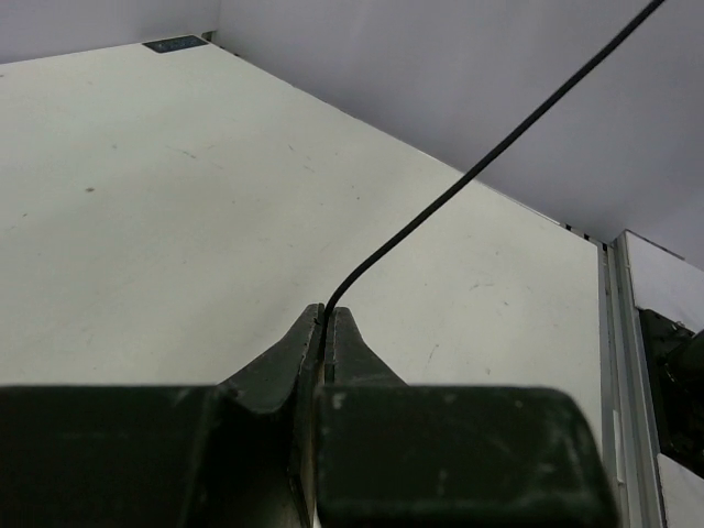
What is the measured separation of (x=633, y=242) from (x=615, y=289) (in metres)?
0.134

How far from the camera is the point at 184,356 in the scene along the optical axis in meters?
0.292

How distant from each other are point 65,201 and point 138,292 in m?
0.116

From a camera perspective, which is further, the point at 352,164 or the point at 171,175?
the point at 352,164

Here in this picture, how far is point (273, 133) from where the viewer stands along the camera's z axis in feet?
1.780

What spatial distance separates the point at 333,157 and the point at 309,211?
127mm

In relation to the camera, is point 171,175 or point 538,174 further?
point 538,174

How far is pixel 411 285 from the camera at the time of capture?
41.8 cm

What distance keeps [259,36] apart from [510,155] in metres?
0.454

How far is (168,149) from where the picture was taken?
1.486ft

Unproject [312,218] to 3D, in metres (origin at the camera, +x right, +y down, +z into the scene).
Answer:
(-0.032, -0.051, 0.445)

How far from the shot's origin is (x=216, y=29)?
0.740 meters

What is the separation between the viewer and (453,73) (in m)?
0.624

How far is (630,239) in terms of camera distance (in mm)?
640

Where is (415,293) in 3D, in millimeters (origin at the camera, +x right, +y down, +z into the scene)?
(68, 24, 411)

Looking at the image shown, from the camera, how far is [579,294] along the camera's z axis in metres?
0.499

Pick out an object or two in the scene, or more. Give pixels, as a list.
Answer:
- cord [462,182]
